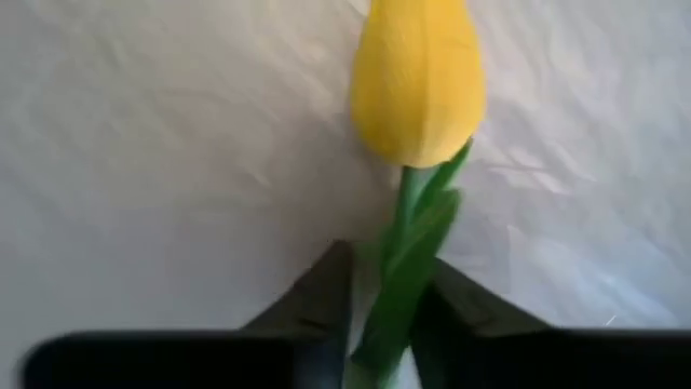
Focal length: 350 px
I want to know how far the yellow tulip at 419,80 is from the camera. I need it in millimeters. Approximately 77 mm.
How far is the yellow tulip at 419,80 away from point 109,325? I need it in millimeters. Approximately 120 mm.
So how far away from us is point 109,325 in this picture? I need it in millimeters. Approximately 112 mm.
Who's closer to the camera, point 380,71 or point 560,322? Point 380,71.
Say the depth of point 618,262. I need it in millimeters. Approximately 115 mm.
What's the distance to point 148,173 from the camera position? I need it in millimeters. Approximately 107 mm.
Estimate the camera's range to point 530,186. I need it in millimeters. Approximately 111 mm.
